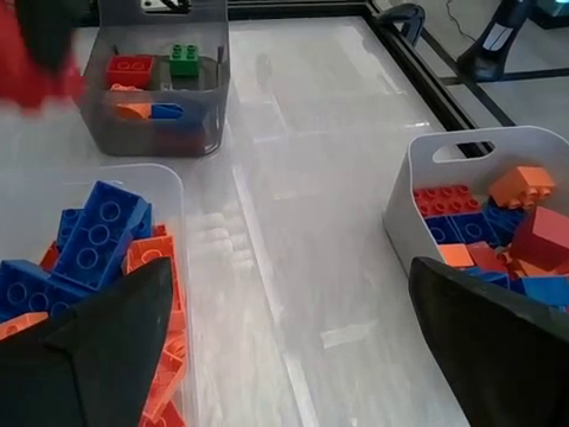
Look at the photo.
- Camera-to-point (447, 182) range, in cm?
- about 36 cm
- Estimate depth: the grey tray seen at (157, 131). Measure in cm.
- about 35 cm
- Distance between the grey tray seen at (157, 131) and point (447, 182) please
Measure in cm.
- about 27 cm
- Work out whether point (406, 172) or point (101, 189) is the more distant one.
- point (406, 172)
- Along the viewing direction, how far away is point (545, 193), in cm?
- about 33 cm
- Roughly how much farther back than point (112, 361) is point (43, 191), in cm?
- about 20 cm
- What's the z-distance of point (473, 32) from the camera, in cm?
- about 244 cm
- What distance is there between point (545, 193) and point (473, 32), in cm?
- about 255 cm
